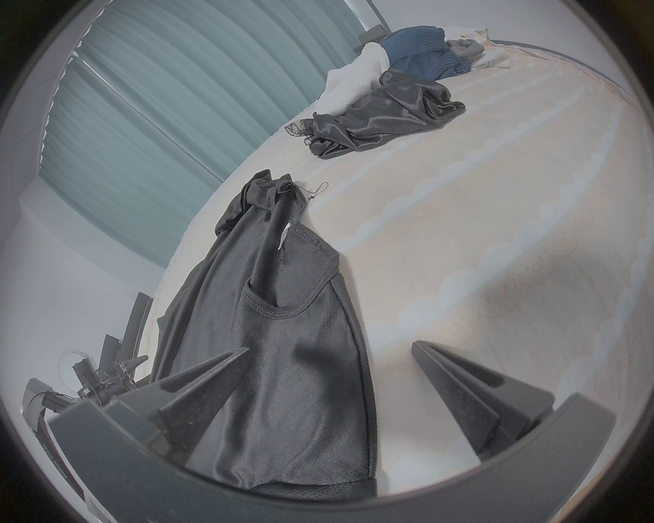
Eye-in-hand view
Which is closer to the camera if you compare point (485, 232) and point (408, 224)?
Answer:
Of point (485, 232) and point (408, 224), the one in front from the camera's view is point (485, 232).
Is point (181, 146) less than 0.5 meters out from the lens? (yes/no)
Answer:
No.
What's the depth to point (216, 128) in meters?
Answer:
The distance from the camera to point (216, 128) is 1.039 meters.
Can you tell how far point (281, 105) is from the camera in meters?
Answer:
The z-distance from the camera to point (281, 105) is 1.039 meters.
